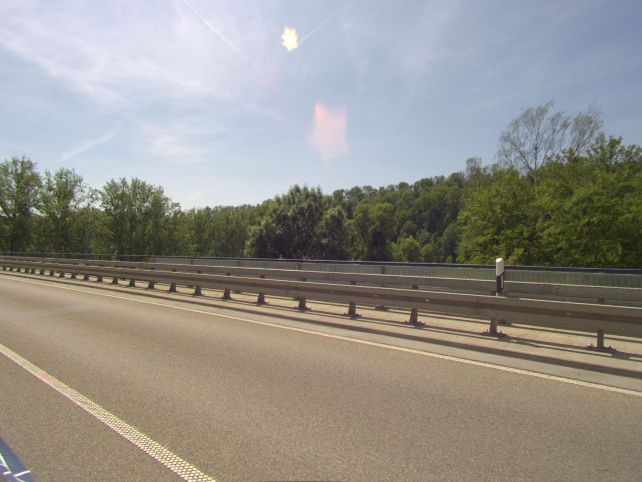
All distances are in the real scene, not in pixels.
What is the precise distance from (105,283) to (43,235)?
6712cm

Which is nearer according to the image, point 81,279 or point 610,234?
point 81,279

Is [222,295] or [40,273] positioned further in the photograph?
[40,273]

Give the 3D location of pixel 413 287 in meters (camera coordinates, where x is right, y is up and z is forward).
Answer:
(1.85, -0.92, 8.14)

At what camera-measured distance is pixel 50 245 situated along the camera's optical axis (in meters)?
77.5

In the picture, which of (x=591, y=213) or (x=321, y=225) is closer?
(x=591, y=213)

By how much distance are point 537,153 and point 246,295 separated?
31845mm

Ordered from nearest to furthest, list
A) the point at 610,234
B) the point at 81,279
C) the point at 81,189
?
1. the point at 81,279
2. the point at 610,234
3. the point at 81,189

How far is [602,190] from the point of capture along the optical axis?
2086 cm

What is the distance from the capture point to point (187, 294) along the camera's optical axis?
11.4 m

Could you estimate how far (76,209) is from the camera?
76.7 metres

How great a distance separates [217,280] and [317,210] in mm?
26168

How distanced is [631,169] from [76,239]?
8509 centimetres

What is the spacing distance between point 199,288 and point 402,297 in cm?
800

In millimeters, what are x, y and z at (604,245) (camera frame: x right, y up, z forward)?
(12936, -189, 18781)

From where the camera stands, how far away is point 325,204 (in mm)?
37703

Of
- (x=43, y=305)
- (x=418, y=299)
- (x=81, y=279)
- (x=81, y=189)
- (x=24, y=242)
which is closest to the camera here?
(x=418, y=299)

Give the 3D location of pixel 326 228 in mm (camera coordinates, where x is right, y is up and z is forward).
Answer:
(419, 1008, 34365)

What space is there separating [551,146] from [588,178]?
1626 cm

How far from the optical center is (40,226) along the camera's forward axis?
217ft

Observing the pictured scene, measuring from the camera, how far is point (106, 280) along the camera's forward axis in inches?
656

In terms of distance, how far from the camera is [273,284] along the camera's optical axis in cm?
891

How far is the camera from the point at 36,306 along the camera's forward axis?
968 cm
